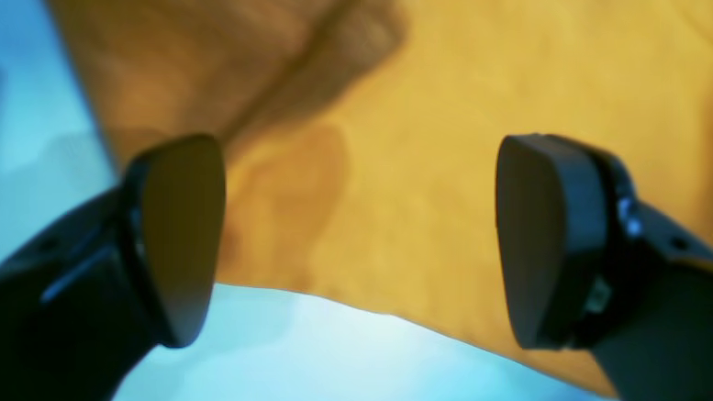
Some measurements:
How far back from the lens is the point at [253, 114]?
16.4 centimeters

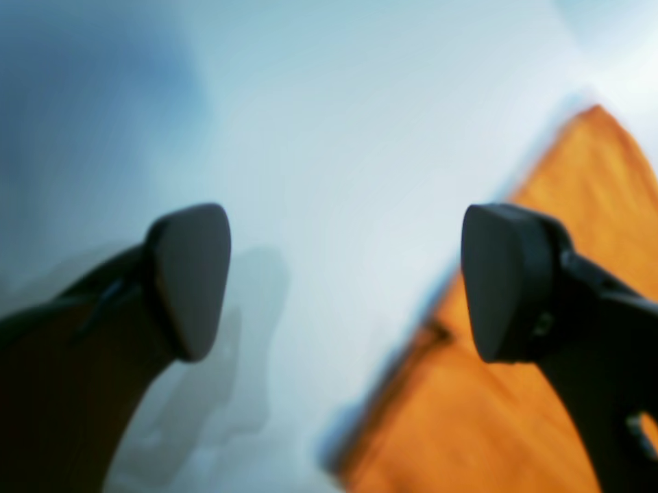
How far back from the lens is the point at [57, 150]?
20.3 centimeters

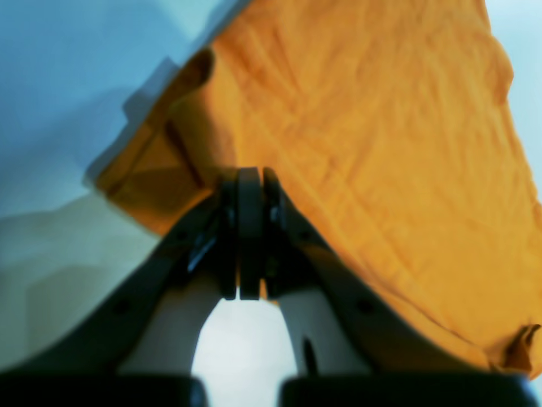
How far back from the lens is the point at [60, 190]?
11.0 centimeters

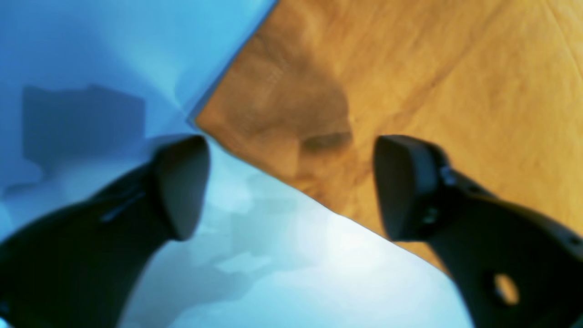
How far back from the lens is the point at [239, 128]?
12.8 centimeters

